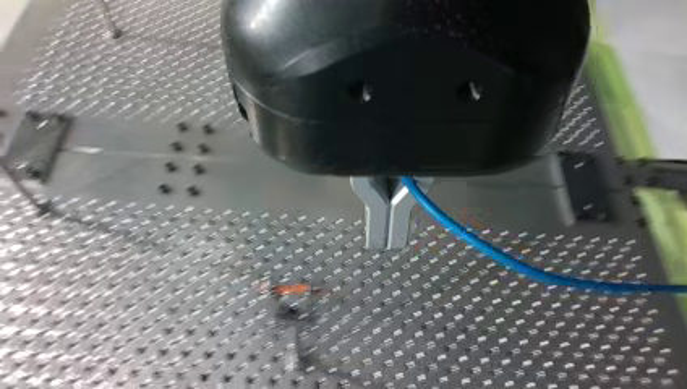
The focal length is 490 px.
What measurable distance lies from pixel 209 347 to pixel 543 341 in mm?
314

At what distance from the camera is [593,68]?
699 millimetres

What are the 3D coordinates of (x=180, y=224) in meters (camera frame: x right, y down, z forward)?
(-0.177, 0.015, 0.518)

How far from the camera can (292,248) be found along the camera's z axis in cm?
51.2

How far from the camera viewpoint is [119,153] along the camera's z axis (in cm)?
56.2

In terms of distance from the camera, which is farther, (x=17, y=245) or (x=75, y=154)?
(x=75, y=154)

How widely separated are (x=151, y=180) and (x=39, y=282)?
147mm

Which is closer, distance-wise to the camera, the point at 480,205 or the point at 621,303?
the point at 621,303

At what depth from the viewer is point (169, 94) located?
615mm

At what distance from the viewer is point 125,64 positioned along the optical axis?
637 millimetres

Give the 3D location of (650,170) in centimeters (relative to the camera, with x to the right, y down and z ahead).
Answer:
(37.0, -4.8, 60.6)

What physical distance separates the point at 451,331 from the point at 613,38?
54.8 cm

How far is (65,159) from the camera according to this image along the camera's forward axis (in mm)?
551

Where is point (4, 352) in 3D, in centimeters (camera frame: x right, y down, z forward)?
(-30.0, 12.4, 42.7)

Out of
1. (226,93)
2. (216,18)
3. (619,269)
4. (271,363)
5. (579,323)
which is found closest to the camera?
(271,363)

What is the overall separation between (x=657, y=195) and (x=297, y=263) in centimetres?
43.2

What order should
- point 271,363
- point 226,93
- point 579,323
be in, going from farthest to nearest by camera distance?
1. point 226,93
2. point 579,323
3. point 271,363

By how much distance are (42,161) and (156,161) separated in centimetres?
11.9

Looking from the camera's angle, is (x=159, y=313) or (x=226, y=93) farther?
(x=226, y=93)

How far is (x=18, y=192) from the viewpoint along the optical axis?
1.719 feet

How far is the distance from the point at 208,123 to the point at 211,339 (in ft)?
0.875

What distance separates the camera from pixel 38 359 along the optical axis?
428mm

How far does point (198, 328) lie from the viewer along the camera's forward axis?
0.457m
